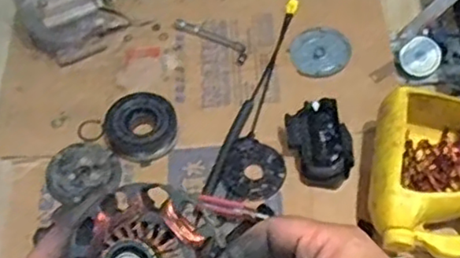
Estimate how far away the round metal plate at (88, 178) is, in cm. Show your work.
Endpoints: (45, 173), (122, 173)
Physical size: about 11.1 cm
Size in the image = 122 - 45 = 77 px
Focal length: about 620 px
Depth = focal length * physical size / size in the image = 620 * 11.1 / 77 = 89.4 cm
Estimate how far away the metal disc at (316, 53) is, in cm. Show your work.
Endpoints: (288, 53), (352, 53)
Physical size: about 10.4 cm
Size in the image = 352 - 288 = 64 px
Depth = focal length * physical size / size in the image = 620 * 10.4 / 64 = 100.8 cm
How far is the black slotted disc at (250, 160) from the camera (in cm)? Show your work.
Endpoints: (250, 134), (250, 201)
Physical size: about 9.7 cm
Size in the image = 201 - 134 = 67 px
Depth = focal length * physical size / size in the image = 620 * 9.7 / 67 = 89.8 cm
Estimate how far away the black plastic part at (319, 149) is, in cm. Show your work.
Endpoints: (303, 103), (339, 187)
Physical size: about 13.2 cm
Size in the image = sqrt((339 - 303)^2 + (187 - 103)^2) = 91 px
Depth = focal length * physical size / size in the image = 620 * 13.2 / 91 = 89.9 cm
